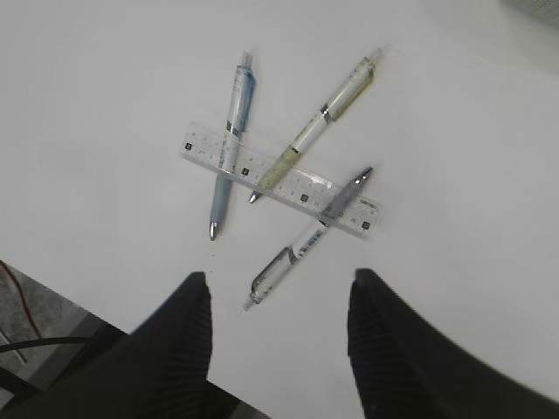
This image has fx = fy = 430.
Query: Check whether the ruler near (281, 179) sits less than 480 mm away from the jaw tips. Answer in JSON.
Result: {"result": true}
